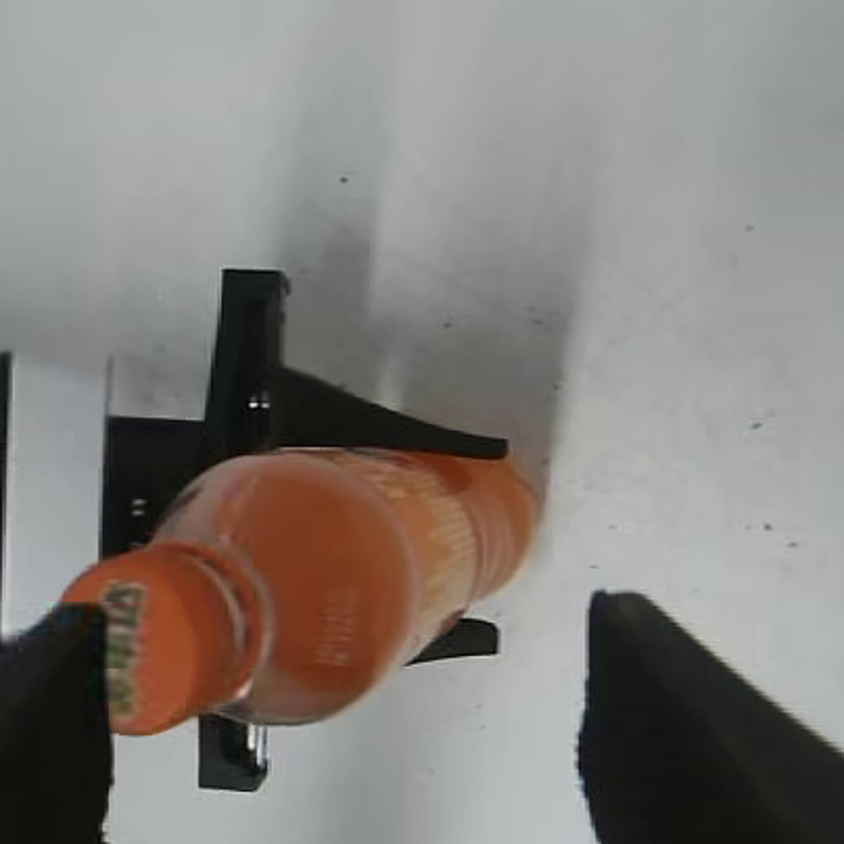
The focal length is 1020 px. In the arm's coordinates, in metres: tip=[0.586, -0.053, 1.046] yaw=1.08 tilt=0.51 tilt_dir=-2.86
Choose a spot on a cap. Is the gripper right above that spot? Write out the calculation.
Cap: pixel (143, 638)
Spot straight below the gripper: (603, 481)
Offset right in the picture: about -0.047 m
Offset up in the picture: about -0.006 m
Picture right, in the arm's axes = (cos(yaw), sin(yaw)) = (cos(1.08), sin(1.08)) = (0.471, 0.882)
Picture up, in the arm's axes = (-sin(yaw), cos(yaw)) = (-0.882, 0.471)
Move = offset right * picture right + offset up * picture up = -0.047 * (0.471, 0.882) + (-0.006) * (-0.882, 0.471) = (-0.017, -0.044) m
Goal = tip + move = (0.586, -0.053) + (-0.017, -0.044) = (0.569, -0.097) m
Distance to move = sqrt((-0.017)^2 + (-0.044)^2) = 0.047 m
Lined up (within 0.02 m)? 0.047 >= 0.02, so no
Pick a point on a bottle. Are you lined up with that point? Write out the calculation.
Bottle: pixel (354, 575)
Spot straight below the gripper: (603, 481)
Offset right in the picture: about -0.028 m
Offset up in the picture: about -0.003 m
Picture right, in the arm's axes = (cos(yaw), sin(yaw)) = (cos(1.08), sin(1.08)) = (0.471, 0.882)
Picture up, in the arm's axes = (-sin(yaw), cos(yaw)) = (-0.882, 0.471)
Move = offset right * picture right + offset up * picture up = -0.028 * (0.471, 0.882) + (-0.003) * (-0.882, 0.471) = (-0.011, -0.026) m
Goal = tip + move = (0.586, -0.053) + (-0.011, -0.026) = (0.575, -0.079) m
Distance to move = sqrt((-0.011)^2 + (-0.026)^2) = 0.028 m
Lined up (within 0.02 m)? 0.028 >= 0.02, so no
